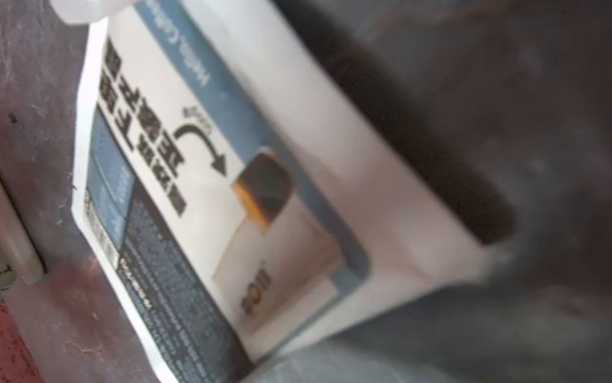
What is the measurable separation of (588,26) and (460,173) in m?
0.02

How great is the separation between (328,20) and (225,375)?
0.08m

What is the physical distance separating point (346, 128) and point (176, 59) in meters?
0.04

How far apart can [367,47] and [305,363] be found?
0.241ft

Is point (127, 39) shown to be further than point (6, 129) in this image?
No

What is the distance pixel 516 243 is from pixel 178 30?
2.69 inches

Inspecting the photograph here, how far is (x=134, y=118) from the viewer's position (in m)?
0.10

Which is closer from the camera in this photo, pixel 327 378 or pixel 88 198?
pixel 327 378

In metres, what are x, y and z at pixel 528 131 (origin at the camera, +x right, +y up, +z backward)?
(0.028, 0.007, -0.058)

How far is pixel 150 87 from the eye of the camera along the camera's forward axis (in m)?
0.09

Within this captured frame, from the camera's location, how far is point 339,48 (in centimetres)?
7.2

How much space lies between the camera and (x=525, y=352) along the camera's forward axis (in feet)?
0.22

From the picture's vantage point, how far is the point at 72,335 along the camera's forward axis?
0.28 metres

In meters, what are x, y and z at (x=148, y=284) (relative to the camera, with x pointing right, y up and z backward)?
(-0.048, -0.026, -0.123)

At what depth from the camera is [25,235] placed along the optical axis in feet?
0.85

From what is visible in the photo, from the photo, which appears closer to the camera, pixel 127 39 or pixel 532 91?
pixel 532 91

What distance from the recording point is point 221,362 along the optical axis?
10.2cm

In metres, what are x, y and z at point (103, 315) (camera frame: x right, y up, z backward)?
(-0.108, -0.061, -0.213)

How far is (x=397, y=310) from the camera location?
8.3 cm

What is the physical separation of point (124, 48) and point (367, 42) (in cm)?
5.7

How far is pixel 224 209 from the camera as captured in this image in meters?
0.09

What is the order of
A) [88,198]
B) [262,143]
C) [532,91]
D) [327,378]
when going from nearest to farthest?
[532,91]
[262,143]
[327,378]
[88,198]

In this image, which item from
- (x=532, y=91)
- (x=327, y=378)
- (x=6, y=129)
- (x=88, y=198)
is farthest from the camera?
(x=6, y=129)
